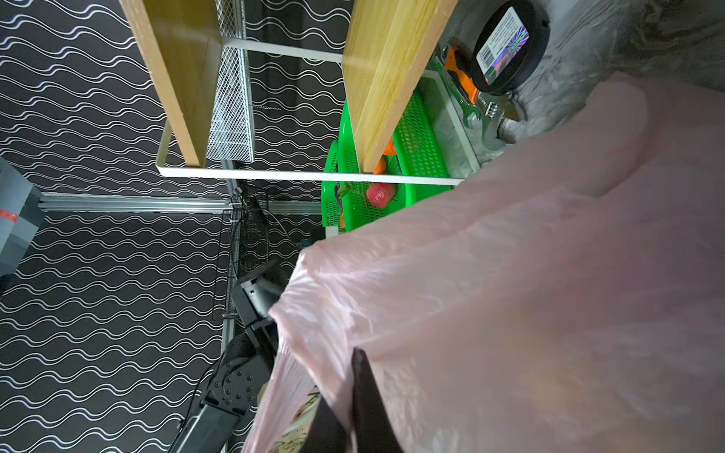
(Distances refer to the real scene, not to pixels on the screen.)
The Euclidean distance from the spot at pixel x=557, y=78 to the spot at pixel x=396, y=405 measures 294 mm.
The camera sees the spot at pixel x=78, y=84 at a depth of 532 mm.
Looking at the spot at pixel x=396, y=405 and the spot at pixel x=235, y=267, what sits nearer the lens is the spot at pixel x=396, y=405.
The image puts the spot at pixel x=342, y=36 at a depth of 499 mm.
When the spot at pixel x=557, y=78 and the spot at pixel x=147, y=52 are compared by camera distance, the farther is the spot at pixel x=557, y=78.
The straight-line distance between the spot at pixel x=78, y=84 and the spot at pixel x=235, y=267 is 538 mm.
